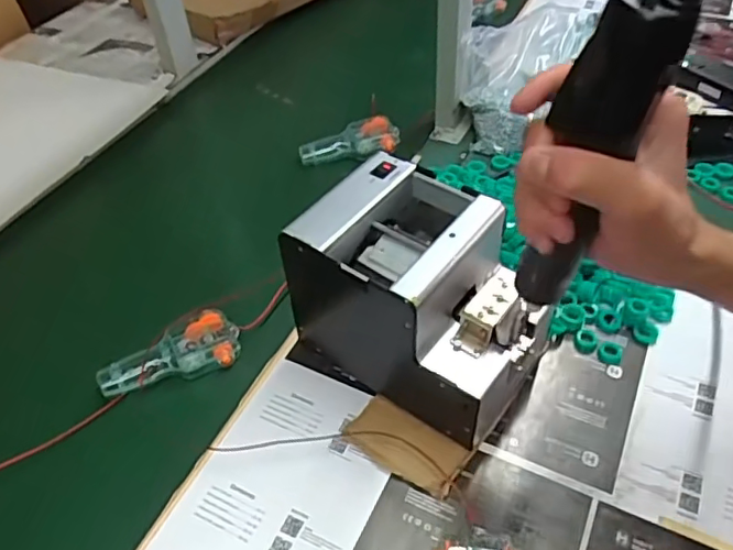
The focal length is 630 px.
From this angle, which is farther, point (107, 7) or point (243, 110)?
point (107, 7)

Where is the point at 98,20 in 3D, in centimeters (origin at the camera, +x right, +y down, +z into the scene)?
(-48.1, -45.7, 113.3)

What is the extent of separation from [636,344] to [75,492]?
0.72 m

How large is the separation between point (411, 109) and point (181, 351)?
20.44 inches

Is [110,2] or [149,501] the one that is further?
[110,2]

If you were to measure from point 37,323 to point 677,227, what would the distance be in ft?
2.58

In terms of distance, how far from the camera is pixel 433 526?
1.539ft

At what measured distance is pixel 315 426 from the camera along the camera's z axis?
0.53 meters

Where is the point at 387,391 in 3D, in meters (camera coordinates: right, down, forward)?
(0.018, 0.099, 0.536)

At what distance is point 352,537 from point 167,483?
0.50m

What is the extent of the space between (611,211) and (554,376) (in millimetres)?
282

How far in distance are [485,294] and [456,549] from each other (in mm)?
182

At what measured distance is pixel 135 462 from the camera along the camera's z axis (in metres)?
0.86

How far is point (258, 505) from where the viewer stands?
48.2 cm

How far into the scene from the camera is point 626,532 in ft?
1.51

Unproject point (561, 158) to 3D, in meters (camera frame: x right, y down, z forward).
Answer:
(0.095, -0.056, 0.306)

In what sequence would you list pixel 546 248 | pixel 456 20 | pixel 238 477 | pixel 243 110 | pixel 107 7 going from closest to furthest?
pixel 546 248
pixel 238 477
pixel 456 20
pixel 243 110
pixel 107 7

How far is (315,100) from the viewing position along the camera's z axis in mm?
1087

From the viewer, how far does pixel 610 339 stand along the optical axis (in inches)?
22.72

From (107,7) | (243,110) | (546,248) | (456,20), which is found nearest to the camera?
(546,248)

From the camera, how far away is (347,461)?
1.655 feet

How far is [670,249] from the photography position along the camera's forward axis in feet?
1.11

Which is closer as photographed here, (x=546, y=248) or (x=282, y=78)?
(x=546, y=248)
